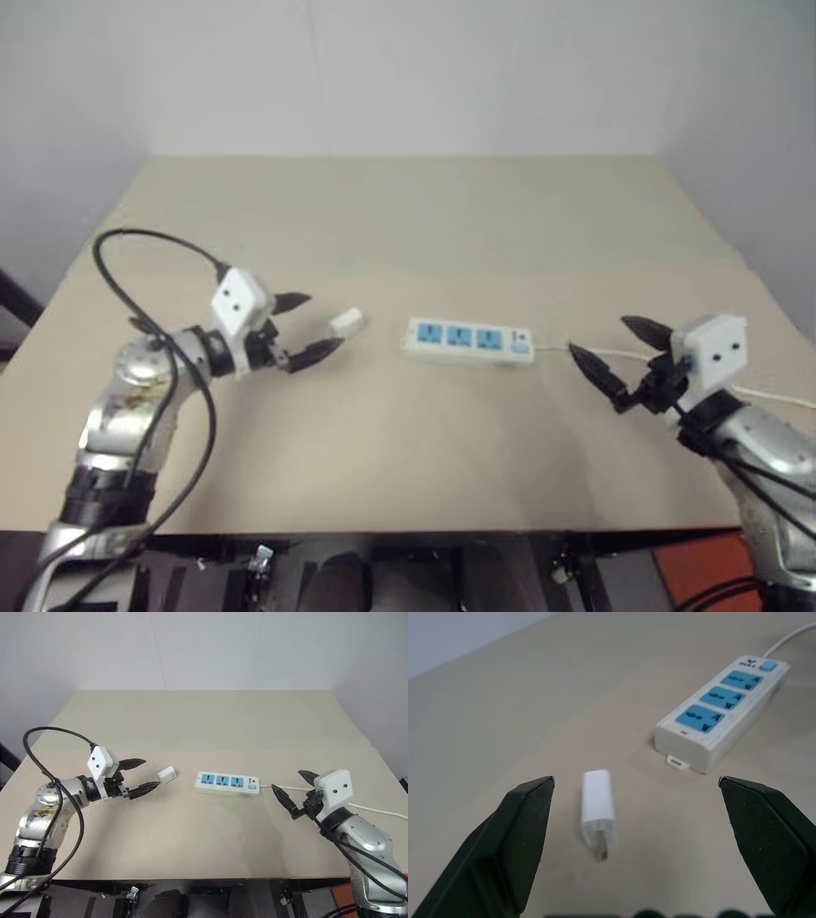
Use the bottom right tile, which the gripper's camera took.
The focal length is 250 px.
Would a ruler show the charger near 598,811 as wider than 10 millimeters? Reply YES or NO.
YES

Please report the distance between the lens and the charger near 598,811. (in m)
From the lens, the charger near 598,811 is about 0.184 meters away.

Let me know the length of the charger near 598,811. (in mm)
The object referred to as the charger near 598,811 is roughly 72 millimeters long.

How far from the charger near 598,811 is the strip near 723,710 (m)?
Straight-line distance, the strip near 723,710 to the charger near 598,811: 0.158 meters.

